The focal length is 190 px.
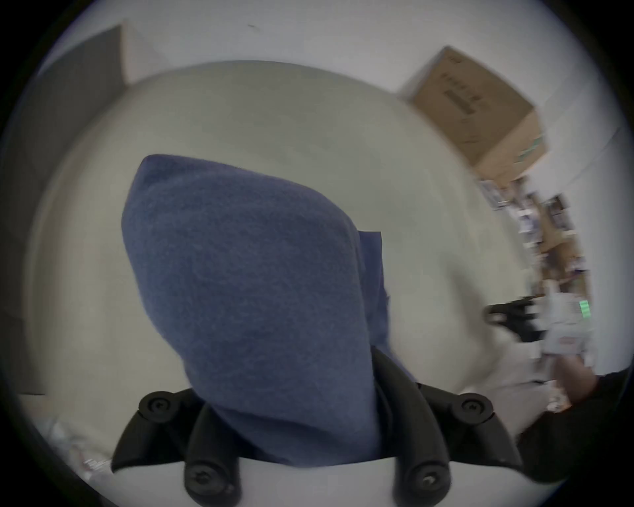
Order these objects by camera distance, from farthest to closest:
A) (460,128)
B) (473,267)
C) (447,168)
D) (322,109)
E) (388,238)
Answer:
(460,128) → (447,168) → (322,109) → (473,267) → (388,238)

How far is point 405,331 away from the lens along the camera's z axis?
0.21m

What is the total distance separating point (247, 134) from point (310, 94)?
0.29m

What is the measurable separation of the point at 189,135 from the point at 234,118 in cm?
9.5

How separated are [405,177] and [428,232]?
0.13 metres

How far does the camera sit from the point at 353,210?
26.0 centimetres

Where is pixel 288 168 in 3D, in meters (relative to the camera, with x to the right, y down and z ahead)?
(-0.043, -0.129, 0.261)

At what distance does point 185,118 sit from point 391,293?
0.50 metres

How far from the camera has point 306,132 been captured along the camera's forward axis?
1.026 ft

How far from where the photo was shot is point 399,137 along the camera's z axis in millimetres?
420

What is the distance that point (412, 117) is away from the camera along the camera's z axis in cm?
57.4

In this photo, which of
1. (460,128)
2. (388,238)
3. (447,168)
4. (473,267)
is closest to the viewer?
(388,238)

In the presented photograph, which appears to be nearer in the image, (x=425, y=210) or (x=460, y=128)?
(x=425, y=210)

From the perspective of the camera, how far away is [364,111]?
0.44 m

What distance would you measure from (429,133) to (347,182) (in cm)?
58.2

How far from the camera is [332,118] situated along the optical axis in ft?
1.19

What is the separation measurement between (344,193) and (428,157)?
1.211 feet

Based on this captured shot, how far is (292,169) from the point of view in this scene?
26.3 cm

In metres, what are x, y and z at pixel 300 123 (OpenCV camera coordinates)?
(-0.035, -0.266, 0.321)

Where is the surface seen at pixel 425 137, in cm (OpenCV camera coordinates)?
(37.2, -40.4, 49.8)

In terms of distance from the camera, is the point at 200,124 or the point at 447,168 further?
the point at 447,168

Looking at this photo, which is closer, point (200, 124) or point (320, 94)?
point (200, 124)

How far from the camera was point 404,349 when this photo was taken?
0.647 feet
